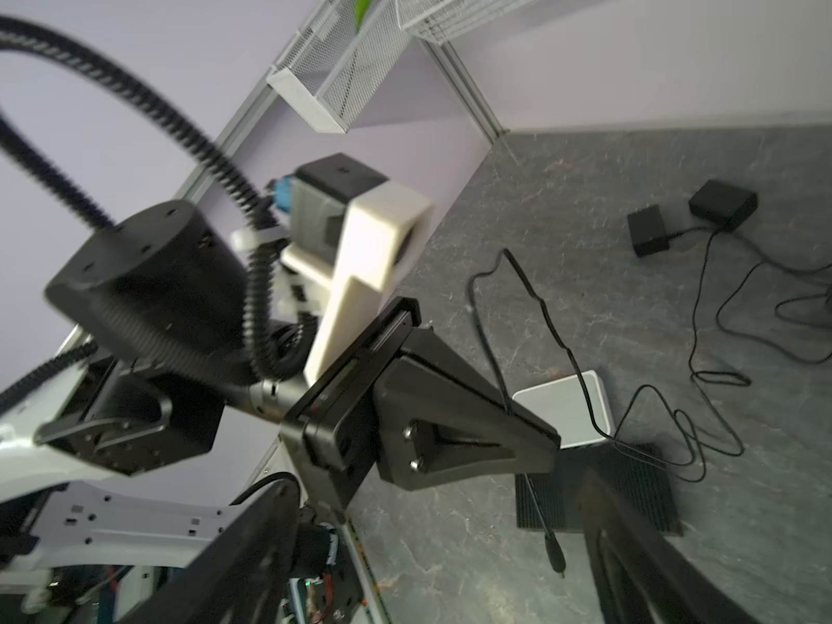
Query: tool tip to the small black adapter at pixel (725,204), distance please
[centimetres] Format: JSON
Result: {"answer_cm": 43.6}
